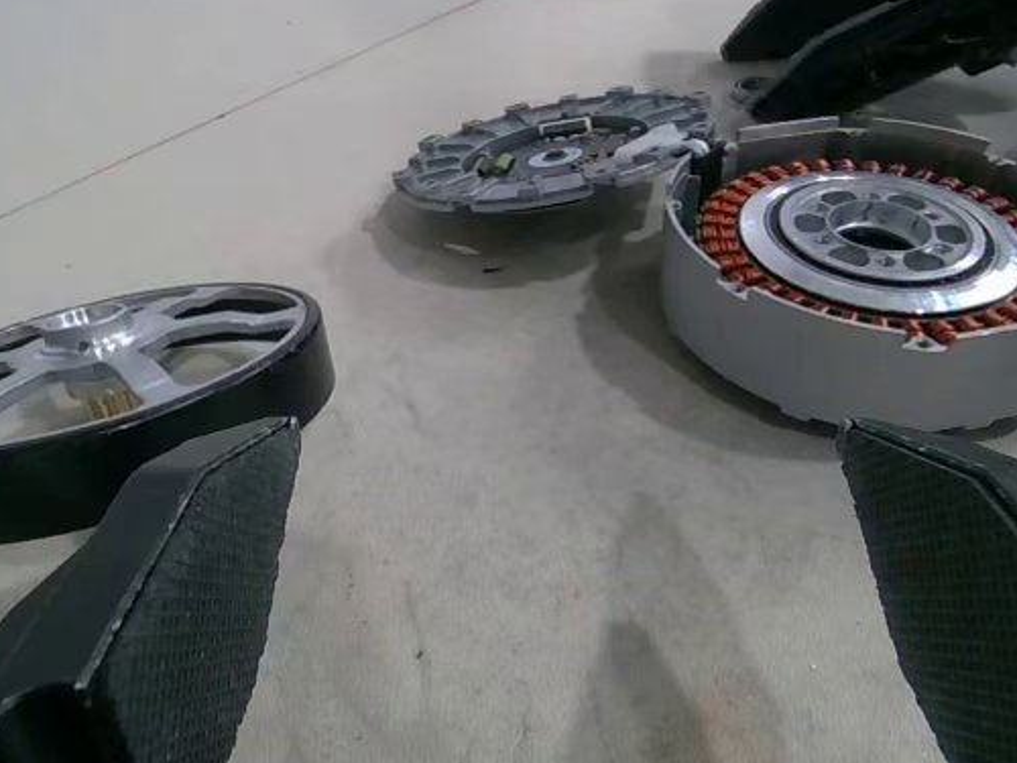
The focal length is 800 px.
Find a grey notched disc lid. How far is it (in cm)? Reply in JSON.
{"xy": [542, 157], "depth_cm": 22.8}
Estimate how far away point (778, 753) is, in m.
0.108
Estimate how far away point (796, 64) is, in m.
0.256
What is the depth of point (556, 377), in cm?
17.2
